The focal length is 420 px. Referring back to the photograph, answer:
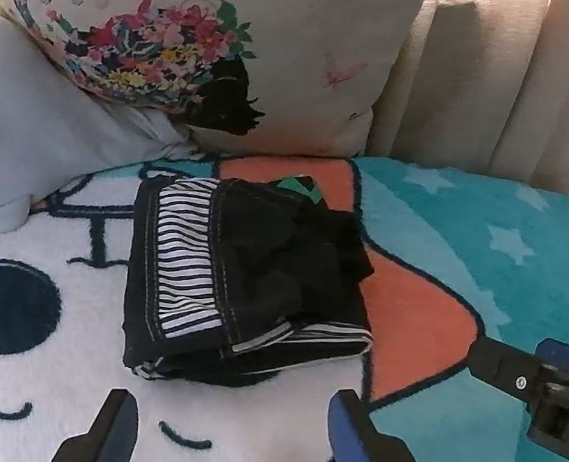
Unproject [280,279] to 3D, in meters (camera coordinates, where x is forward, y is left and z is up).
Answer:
(0.248, 0.003, -0.028)

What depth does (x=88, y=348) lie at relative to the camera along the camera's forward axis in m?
0.25

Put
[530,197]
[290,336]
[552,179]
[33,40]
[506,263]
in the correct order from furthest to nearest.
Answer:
[552,179], [530,197], [506,263], [33,40], [290,336]

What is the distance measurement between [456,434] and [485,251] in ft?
0.63

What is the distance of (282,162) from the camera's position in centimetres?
41.2

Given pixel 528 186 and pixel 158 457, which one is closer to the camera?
pixel 158 457

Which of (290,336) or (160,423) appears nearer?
(160,423)

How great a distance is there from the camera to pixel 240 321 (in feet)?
0.73

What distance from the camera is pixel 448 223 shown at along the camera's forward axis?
39.2 centimetres

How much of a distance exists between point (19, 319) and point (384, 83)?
368mm

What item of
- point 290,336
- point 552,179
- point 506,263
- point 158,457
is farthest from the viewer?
point 552,179

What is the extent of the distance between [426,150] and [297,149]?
0.17m

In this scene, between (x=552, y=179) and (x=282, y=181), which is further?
(x=552, y=179)

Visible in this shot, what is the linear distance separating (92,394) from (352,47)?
0.31 metres

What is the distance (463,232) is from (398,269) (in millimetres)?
97

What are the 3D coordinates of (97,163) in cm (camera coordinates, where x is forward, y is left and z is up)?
(35.3, 16.7, 6.5)

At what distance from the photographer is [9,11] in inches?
10.30

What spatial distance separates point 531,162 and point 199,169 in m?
0.42

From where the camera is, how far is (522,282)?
0.36 metres

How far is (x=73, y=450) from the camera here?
0.254 ft

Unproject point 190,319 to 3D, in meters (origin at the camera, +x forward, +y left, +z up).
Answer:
(0.221, 0.051, -0.048)

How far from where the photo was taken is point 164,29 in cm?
26.1

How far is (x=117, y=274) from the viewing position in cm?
29.7
